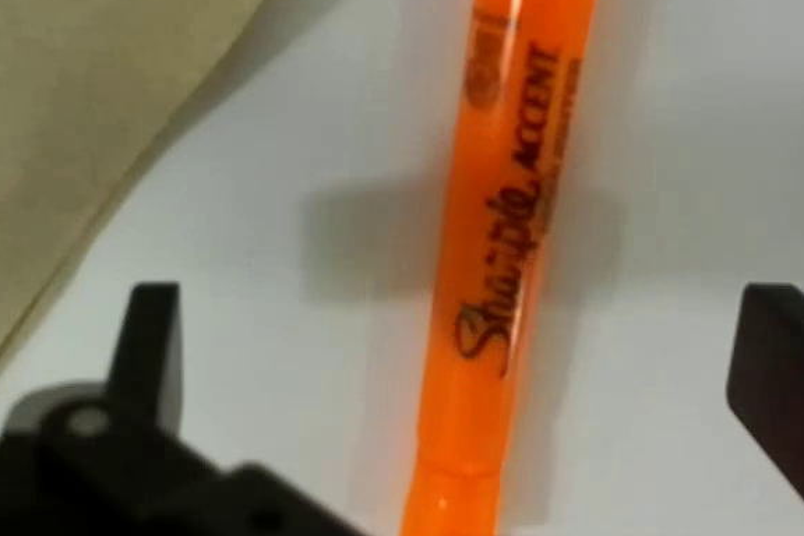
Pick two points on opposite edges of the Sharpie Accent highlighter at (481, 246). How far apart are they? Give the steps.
Real size: about 1.6 cm
Opposite edges: (439, 240), (543, 255)
Size in pixels = sqrt((543 - 439)^2 + (255 - 240)^2) = 105 px
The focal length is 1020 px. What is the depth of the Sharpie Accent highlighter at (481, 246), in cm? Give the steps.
Distance from the camera = focal length * real size / size in pixels = 1020 * 1.6 / 105 = 15.5 cm
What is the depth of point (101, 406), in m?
0.118
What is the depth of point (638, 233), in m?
0.176
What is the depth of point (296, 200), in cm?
17.6
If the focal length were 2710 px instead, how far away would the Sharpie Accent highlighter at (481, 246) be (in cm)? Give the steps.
Distance from the camera = focal length * real size / size in pixels = 2710 * 1.6 / 105 = 41.3 cm
